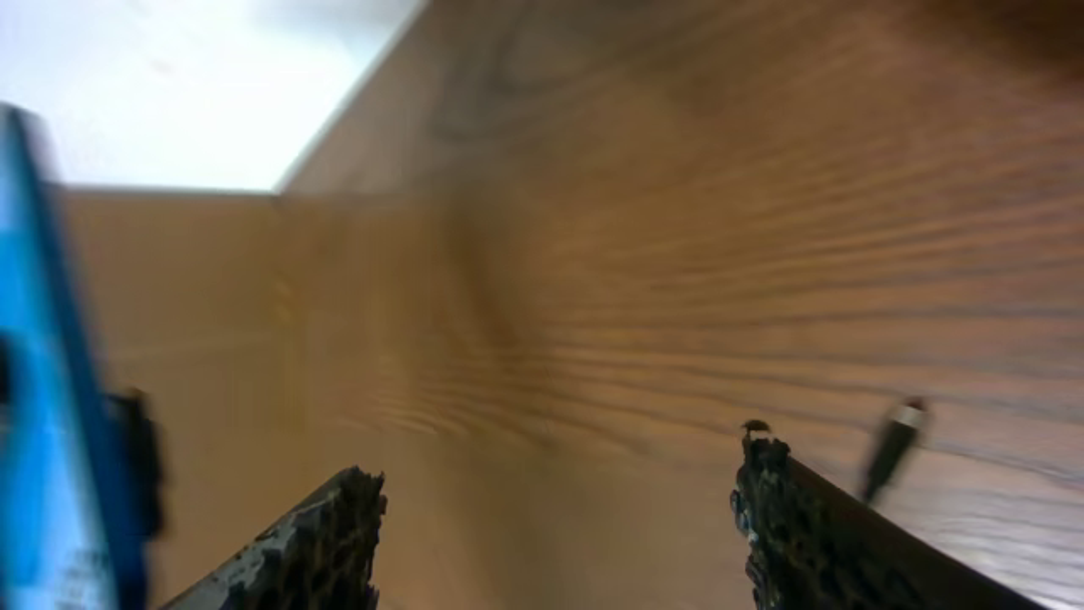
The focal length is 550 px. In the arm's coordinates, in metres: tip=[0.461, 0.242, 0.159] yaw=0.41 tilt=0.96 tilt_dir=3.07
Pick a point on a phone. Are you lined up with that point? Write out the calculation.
Phone: pixel (70, 515)
Where the gripper would land, going straight down: (898, 390)
Offset right in the image ~ -0.080 m
Offset up in the image ~ -0.013 m
Image right, in the arm's axes = (cos(yaw), sin(yaw)) = (cos(0.41), sin(0.41)) = (0.917, 0.399)
Image up, in the arm's axes = (-sin(yaw), cos(yaw)) = (-0.399, 0.917)
Move = offset right * image right + offset up * image up = -0.080 * (0.917, 0.399) + (-0.013) * (-0.399, 0.917) = (-0.068, -0.044) m
Goal = tip + move = (0.461, 0.242) + (-0.068, -0.044) = (0.393, 0.198) m
Length of the move = sqrt((-0.068)**2 + (-0.044)**2) = 0.081 m
Lined up (within 0.02 m)? 0.081 >= 0.02, so no
